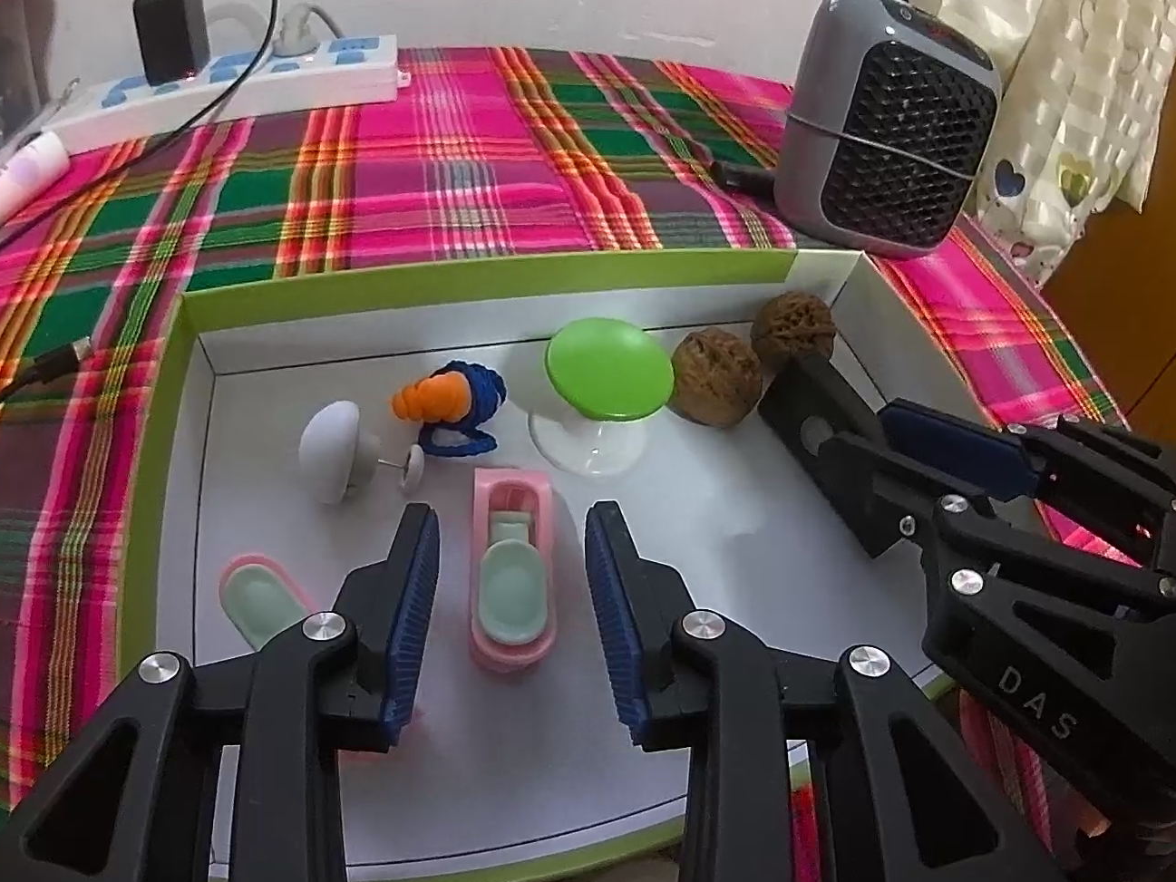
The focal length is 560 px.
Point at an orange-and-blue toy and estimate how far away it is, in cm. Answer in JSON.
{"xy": [457, 396], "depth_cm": 14.4}
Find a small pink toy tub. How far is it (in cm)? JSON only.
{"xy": [512, 630], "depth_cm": 10.3}
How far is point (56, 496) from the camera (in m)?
0.129
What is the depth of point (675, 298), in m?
0.181
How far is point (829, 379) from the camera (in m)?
0.149
